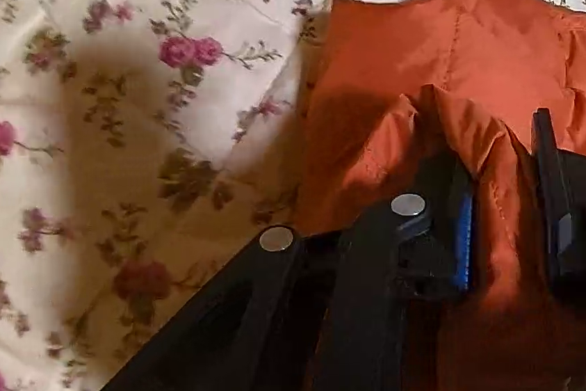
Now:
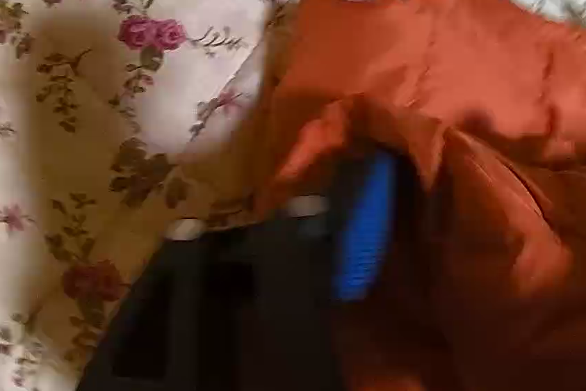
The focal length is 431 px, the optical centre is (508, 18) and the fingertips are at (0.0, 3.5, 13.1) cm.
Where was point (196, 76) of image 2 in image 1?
[235, 87]
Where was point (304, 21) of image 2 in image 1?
[335, 29]
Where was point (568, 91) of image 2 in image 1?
out of view
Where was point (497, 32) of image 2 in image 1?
[519, 26]
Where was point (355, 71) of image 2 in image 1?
[385, 71]
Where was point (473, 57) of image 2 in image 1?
[496, 51]
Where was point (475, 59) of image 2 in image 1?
[499, 53]
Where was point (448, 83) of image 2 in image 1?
[474, 77]
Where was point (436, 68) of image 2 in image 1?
[462, 63]
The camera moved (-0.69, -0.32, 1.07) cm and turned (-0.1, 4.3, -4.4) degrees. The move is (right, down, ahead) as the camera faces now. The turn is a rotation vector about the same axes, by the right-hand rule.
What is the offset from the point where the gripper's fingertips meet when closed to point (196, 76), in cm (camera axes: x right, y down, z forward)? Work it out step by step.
In image 1: (235, 87)
Lens distortion: too large to triangulate
Depth ≈ 14.2 cm
Right of the camera ≈ -12.9 cm
Down from the camera ≈ 2.4 cm
Offset = (right, down, depth) - fingertips = (-12.9, 2.4, 14.2) - (0.0, 3.5, 13.1) = (-12.9, -1.1, 1.1) cm
Between the fingers? no
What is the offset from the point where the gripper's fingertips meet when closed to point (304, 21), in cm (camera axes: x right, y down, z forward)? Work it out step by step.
In image 1: (335, 29)
Lens distortion: too large to triangulate
Depth ≈ 15.6 cm
Right of the camera ≈ -8.0 cm
Down from the camera ≈ 0.1 cm
Offset = (right, down, depth) - fingertips = (-8.0, 0.1, 15.6) - (0.0, 3.5, 13.1) = (-8.0, -3.4, 2.5) cm
Between the fingers? no
